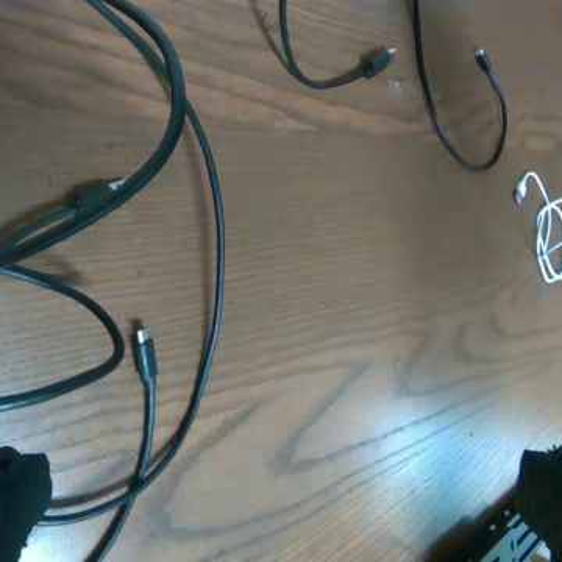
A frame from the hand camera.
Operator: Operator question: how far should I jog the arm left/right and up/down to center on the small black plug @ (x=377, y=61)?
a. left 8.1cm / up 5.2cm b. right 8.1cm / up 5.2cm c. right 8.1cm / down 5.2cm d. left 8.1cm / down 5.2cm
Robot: b.
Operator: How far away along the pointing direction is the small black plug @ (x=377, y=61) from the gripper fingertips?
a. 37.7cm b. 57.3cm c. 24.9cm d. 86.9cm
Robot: a.
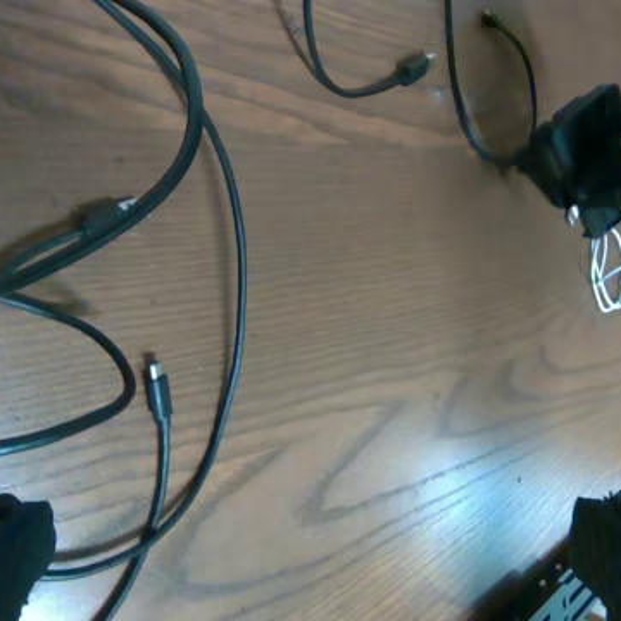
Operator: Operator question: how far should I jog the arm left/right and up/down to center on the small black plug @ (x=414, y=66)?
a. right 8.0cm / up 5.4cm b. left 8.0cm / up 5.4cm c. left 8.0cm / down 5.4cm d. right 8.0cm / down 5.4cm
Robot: a.
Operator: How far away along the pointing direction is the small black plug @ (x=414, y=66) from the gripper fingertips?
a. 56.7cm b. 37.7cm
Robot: b.
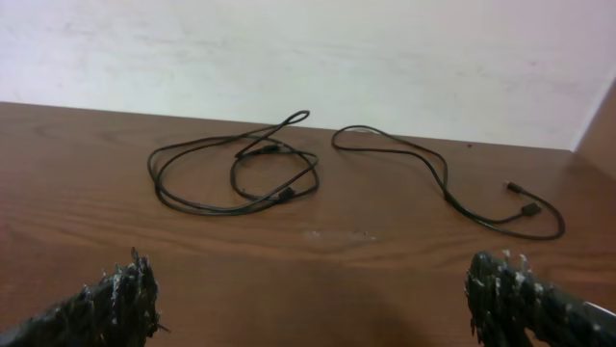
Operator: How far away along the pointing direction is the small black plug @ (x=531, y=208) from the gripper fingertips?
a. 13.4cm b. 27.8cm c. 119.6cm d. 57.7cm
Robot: b.
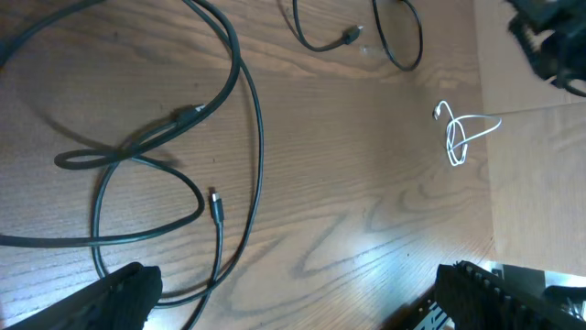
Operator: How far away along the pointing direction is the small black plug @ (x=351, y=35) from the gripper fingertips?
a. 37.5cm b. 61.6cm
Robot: a.
